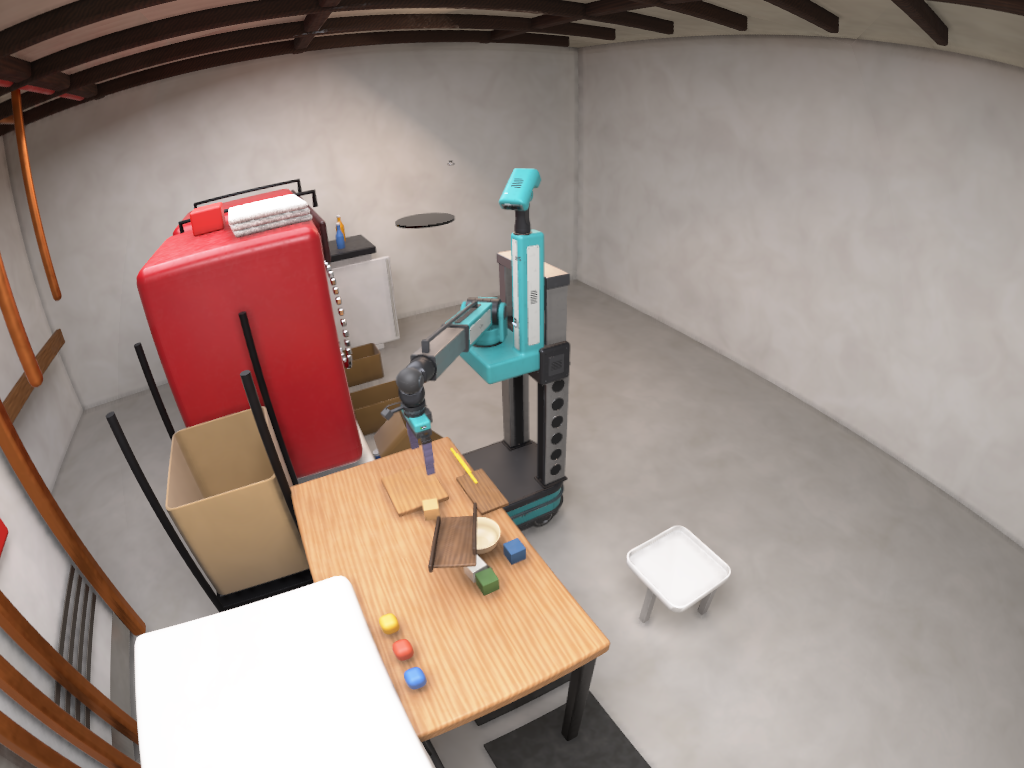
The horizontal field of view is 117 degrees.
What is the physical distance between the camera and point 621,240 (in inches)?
194.01

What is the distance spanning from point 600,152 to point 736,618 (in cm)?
445.6

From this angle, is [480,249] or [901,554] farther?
[480,249]

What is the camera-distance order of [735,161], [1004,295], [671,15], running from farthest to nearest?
[735,161] > [671,15] > [1004,295]

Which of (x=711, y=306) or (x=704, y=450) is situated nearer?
(x=704, y=450)

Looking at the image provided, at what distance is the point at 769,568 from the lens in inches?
86.56

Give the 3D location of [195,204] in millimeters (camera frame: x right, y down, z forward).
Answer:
(-2210, -1254, 2869)

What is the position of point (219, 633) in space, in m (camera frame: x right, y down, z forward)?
(-0.793, 0.677, 1.084)

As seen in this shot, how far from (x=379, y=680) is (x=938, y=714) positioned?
2.346 metres

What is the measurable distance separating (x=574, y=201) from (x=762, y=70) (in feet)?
9.021

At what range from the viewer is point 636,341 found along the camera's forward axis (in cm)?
439.6

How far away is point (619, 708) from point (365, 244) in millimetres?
3718

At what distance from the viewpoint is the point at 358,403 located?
340.8 centimetres

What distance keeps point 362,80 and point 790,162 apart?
3.547 meters

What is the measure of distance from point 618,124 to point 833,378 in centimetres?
307.9

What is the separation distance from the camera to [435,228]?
4.722 m

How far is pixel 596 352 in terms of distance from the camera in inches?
166.46

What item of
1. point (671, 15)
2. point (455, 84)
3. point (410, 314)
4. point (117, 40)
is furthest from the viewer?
point (410, 314)

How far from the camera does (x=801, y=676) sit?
1658 mm

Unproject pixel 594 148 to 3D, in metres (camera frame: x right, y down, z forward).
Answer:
(0.865, -2.470, 4.824)

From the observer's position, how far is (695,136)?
11.969 feet

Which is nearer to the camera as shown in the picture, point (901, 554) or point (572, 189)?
point (901, 554)

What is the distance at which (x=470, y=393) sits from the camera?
3.716 m
